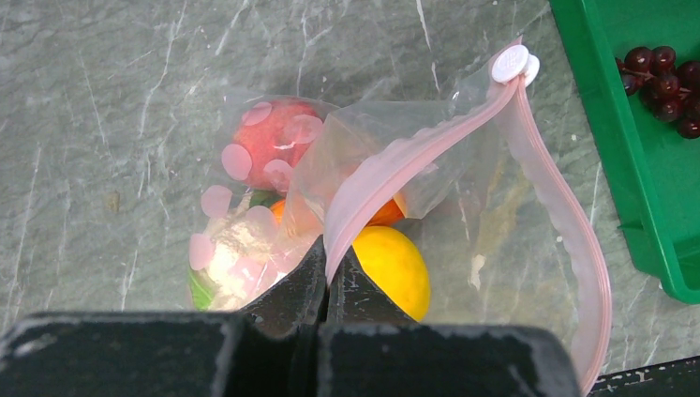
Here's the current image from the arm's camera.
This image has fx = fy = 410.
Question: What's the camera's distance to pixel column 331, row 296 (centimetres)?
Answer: Estimated at 9 cm.

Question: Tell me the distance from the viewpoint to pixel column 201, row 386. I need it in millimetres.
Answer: It's roughly 31 mm from the lens.

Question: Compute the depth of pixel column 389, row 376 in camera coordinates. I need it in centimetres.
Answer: 3 cm from the camera.

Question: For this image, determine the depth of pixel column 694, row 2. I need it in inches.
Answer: Depth: 15 in.

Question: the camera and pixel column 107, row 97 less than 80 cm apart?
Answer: Yep

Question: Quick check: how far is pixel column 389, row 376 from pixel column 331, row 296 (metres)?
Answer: I'd say 0.06 m.

